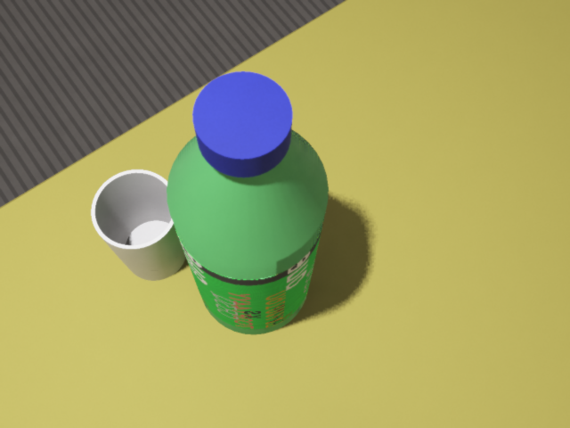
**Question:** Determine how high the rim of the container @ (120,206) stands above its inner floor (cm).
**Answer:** 6

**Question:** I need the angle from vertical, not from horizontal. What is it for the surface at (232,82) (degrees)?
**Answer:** 90

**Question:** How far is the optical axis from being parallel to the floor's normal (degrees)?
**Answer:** 22

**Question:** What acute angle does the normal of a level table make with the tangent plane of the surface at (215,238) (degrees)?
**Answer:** 26

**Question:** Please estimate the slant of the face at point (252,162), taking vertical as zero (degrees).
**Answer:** 1

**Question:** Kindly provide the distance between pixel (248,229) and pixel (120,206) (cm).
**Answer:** 14

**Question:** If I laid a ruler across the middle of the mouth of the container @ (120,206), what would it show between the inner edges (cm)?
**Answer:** 4

